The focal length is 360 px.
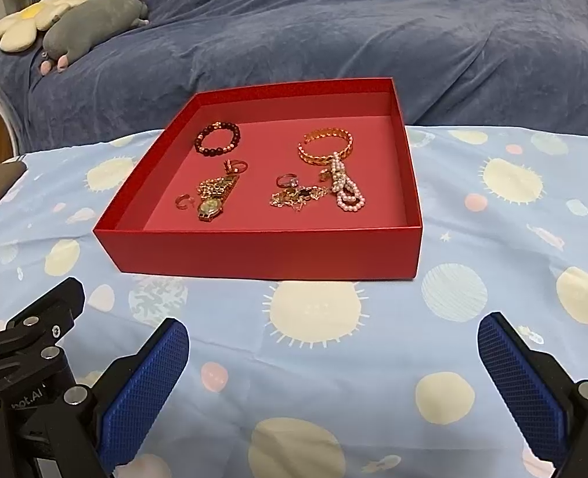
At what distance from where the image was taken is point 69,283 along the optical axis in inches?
5.58

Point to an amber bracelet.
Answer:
(325,147)

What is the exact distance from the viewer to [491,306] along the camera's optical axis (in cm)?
21.0

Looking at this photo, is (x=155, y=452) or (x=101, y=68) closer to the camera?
(x=155, y=452)

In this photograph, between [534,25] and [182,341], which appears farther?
[534,25]

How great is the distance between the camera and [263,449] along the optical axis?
172mm

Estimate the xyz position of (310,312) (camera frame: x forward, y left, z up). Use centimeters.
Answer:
(23.2, -1.0, -4.8)

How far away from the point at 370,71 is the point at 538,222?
582 millimetres

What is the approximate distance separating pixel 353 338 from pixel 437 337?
53mm

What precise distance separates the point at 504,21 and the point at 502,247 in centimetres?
81.3

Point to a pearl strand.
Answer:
[347,187]

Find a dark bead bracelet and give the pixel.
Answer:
(217,138)

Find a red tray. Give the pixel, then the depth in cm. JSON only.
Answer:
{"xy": [266, 254], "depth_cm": 23.3}

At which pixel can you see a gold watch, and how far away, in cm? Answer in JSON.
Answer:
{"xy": [212, 205], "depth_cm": 31.3}

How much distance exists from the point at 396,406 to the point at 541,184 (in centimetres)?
25.1

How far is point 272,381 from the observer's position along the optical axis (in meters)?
0.20

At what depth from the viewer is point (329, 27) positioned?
71.7cm

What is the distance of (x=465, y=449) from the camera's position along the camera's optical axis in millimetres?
152

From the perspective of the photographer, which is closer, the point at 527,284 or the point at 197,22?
the point at 527,284

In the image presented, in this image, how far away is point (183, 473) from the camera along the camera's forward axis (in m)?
0.16

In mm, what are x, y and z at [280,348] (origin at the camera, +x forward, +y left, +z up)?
(216, 9, -68)

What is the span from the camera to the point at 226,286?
256 millimetres
